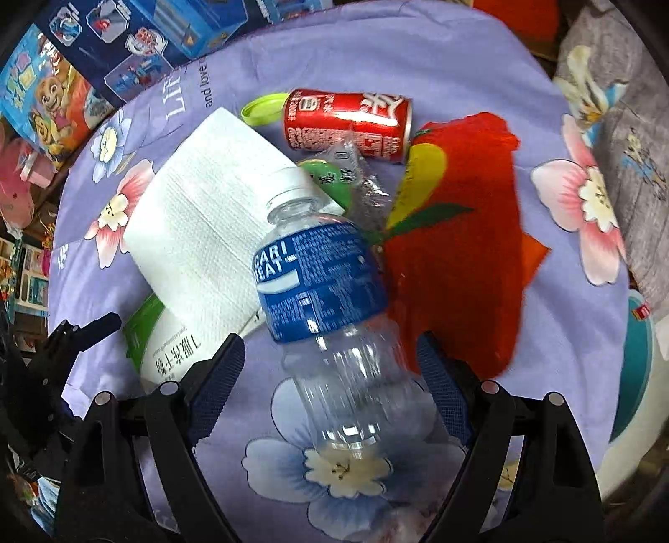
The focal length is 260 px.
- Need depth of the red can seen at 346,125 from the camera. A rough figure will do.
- Measured from the camera, the red can seen at 346,125 is 15 centimetres away.
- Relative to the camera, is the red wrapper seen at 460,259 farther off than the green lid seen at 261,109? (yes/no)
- No.
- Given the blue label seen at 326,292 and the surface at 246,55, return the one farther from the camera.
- Between the blue label seen at 326,292 and the surface at 246,55, the one lying at greater depth is the surface at 246,55.
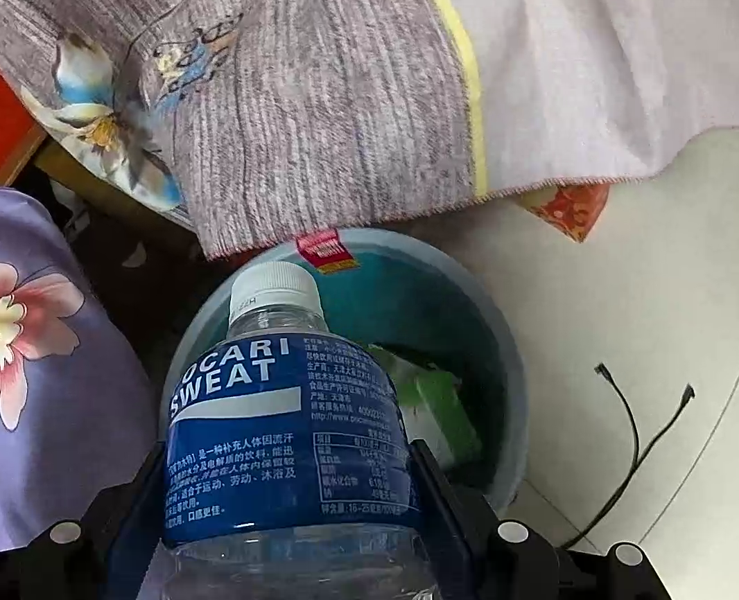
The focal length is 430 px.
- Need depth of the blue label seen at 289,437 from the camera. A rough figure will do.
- Measured from the camera, the blue label seen at 289,437 is 8 centimetres away.
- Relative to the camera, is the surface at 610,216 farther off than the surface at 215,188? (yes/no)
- Yes.
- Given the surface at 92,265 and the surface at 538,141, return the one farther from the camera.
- Between the surface at 92,265 and the surface at 538,141, the one lying at greater depth is the surface at 92,265.
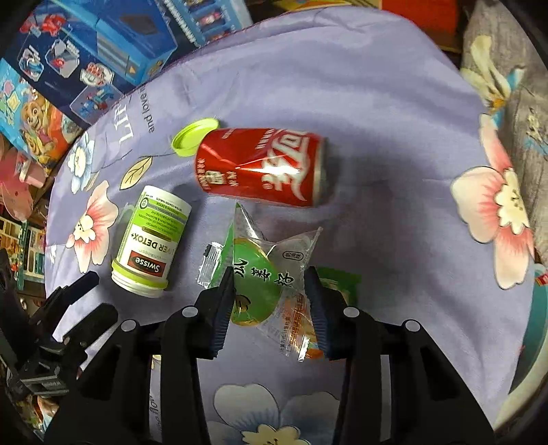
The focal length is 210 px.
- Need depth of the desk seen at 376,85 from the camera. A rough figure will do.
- Measured from the camera, the desk seen at 376,85 is 16 centimetres away.
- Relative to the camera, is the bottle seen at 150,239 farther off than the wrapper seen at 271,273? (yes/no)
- Yes.
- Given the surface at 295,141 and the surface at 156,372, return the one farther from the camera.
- Between the surface at 295,141 and the surface at 156,372, the one lying at greater depth is the surface at 156,372.
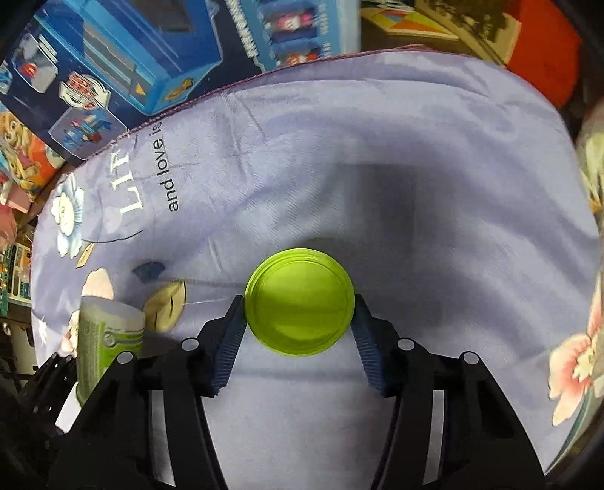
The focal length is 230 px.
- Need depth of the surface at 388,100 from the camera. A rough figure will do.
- Measured from the camera, the surface at 388,100 is 15 centimetres away.
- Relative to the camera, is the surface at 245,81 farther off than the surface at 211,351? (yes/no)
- Yes.
